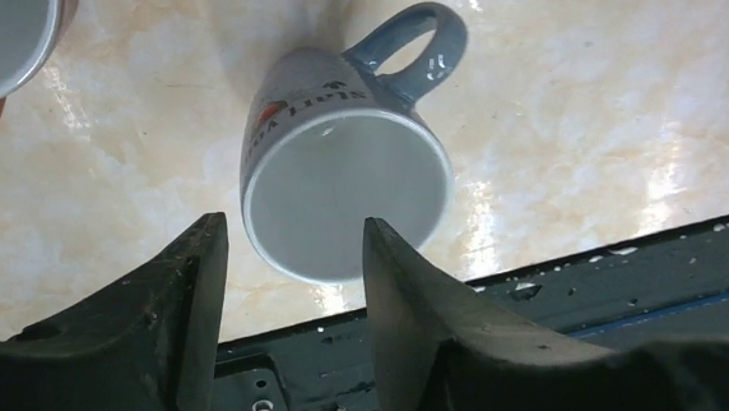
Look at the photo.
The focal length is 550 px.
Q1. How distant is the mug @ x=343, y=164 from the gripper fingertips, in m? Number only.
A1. 0.09

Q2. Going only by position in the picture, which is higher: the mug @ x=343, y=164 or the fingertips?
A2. the mug @ x=343, y=164

